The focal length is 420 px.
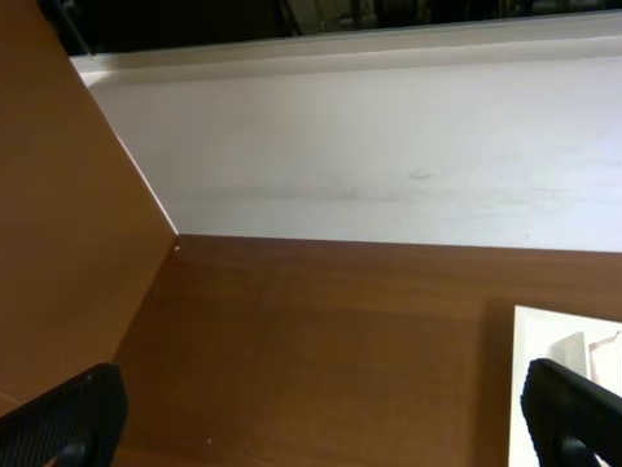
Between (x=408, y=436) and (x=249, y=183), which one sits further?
(x=249, y=183)

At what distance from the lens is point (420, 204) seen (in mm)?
720

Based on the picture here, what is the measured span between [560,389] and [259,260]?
79.0cm

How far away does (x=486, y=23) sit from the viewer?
52.9 cm

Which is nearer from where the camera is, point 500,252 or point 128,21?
point 128,21

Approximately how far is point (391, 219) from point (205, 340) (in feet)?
1.31

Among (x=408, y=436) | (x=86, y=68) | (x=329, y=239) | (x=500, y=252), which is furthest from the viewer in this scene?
(x=329, y=239)

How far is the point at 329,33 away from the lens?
59.0 centimetres

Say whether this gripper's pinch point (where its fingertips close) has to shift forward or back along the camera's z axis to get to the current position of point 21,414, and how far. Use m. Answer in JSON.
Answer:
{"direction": "back", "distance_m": 0.025}

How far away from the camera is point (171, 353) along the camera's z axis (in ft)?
2.45

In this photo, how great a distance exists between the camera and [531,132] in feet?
1.88

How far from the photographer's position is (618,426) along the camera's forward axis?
64mm

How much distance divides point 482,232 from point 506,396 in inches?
11.01

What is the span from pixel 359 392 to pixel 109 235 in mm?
507

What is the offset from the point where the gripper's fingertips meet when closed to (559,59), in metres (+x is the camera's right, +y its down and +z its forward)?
(0.300, -0.246, 0.402)

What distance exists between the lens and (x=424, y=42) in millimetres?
532

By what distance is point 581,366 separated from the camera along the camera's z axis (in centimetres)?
56.8

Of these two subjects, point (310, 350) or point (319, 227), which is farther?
point (319, 227)

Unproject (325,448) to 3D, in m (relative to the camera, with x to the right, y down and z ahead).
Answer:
(0.022, 0.305, 0.594)

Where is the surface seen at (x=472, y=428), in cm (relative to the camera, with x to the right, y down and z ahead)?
(22.5, 27.1, 57.2)

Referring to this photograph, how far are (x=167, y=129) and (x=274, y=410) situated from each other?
1.610ft

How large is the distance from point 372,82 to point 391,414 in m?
0.47

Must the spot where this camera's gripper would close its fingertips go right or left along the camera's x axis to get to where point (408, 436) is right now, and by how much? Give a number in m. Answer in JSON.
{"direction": "right", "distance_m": 0.135}

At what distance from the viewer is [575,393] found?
0.07 m

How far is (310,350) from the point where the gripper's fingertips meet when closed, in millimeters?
624

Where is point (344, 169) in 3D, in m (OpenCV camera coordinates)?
(0.056, -0.106, 0.700)

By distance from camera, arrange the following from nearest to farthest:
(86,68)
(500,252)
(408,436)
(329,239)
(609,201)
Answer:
(408,436) → (609,201) → (86,68) → (500,252) → (329,239)
